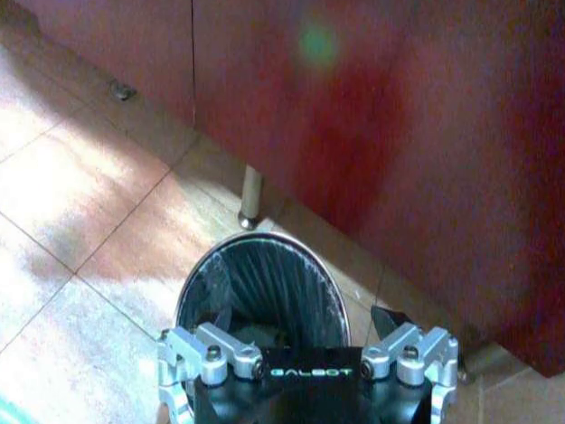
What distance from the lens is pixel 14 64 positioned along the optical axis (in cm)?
87.6

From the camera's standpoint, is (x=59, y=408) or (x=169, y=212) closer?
(x=59, y=408)

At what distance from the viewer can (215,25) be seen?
487mm

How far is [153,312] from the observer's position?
623 millimetres

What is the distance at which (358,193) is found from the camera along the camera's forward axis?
1.653 feet

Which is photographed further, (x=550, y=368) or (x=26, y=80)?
(x=26, y=80)

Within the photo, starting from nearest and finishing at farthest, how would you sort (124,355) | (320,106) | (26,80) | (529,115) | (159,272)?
(529,115) → (320,106) → (124,355) → (159,272) → (26,80)

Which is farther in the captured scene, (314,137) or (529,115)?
(314,137)

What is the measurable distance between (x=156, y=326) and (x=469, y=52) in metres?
0.64

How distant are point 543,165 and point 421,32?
198 mm

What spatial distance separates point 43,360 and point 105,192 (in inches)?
12.23

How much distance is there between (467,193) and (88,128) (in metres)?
0.91

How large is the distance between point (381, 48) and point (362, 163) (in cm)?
13.6

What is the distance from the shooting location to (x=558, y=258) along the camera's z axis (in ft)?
1.32

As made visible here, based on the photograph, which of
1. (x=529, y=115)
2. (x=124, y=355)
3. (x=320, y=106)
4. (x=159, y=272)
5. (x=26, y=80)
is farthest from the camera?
(x=26, y=80)

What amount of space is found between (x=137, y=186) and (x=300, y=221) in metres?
0.43

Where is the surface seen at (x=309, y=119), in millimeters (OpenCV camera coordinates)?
(45, -113, 485)

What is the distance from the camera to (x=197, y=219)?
75.6 cm

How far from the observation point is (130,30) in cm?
58.0

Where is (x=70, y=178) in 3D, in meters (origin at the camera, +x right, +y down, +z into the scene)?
(-0.525, -0.062, 0.734)

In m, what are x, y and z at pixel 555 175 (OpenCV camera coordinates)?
(0.340, -0.034, 0.360)

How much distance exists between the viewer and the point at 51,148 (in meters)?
0.77

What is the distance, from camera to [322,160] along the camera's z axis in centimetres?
50.8
